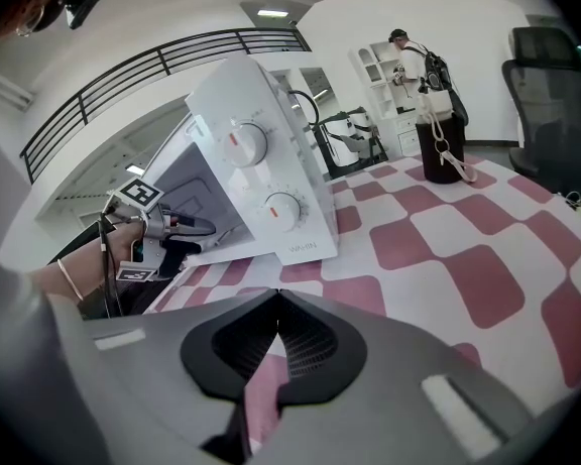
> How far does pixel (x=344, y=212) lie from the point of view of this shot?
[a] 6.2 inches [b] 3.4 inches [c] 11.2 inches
c
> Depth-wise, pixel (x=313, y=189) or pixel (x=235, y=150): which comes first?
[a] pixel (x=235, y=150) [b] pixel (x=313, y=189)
a
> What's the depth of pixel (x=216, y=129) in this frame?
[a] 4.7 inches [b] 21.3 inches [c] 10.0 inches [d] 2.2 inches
a
